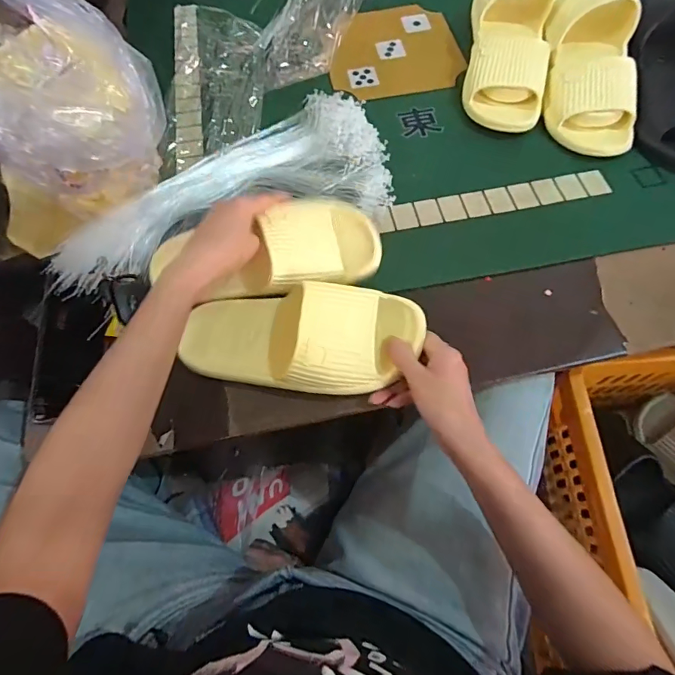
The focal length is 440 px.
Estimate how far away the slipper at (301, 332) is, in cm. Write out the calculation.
Edge pixels: (187, 322), (421, 351)
Real size across the view ≈ 23.4 cm
Apparent size = sqrt((421 - 187)^2 + (351 - 322)^2) = 236 px
Depth = focal length * real size / apparent size = 440 * 23.4 / 236 = 43.6 cm
